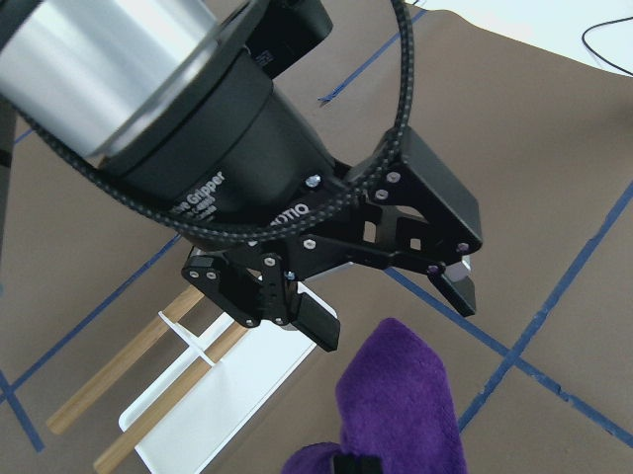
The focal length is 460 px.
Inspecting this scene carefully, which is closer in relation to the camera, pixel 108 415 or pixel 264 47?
pixel 264 47

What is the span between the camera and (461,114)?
0.619 metres

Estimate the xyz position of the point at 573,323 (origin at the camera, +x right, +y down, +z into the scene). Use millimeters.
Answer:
(253, 87, 453)

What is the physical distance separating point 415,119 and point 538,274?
26.7 centimetres

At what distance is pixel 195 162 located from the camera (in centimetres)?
16.1

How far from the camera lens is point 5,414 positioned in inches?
20.92

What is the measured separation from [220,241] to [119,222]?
52.0 cm

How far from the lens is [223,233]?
17.6 cm

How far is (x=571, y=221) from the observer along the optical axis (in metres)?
0.508

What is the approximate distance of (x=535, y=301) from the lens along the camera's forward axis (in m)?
0.471

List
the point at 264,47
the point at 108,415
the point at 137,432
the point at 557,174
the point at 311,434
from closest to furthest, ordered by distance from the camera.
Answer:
the point at 264,47, the point at 137,432, the point at 311,434, the point at 108,415, the point at 557,174

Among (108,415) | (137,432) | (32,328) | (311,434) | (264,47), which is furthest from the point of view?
(32,328)

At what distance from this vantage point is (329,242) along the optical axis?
0.205m

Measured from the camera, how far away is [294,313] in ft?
0.836

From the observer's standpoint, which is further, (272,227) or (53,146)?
(272,227)

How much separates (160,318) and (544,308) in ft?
1.225

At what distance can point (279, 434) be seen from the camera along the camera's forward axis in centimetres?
45.7

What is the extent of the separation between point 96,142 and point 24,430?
515 millimetres

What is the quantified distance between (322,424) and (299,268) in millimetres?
289

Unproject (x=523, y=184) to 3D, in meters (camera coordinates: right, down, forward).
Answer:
(0.245, -0.061, 0.544)

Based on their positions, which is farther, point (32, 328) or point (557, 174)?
point (32, 328)

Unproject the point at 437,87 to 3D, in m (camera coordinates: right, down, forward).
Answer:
(0.171, -0.212, 0.653)

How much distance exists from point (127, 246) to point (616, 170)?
0.620 m
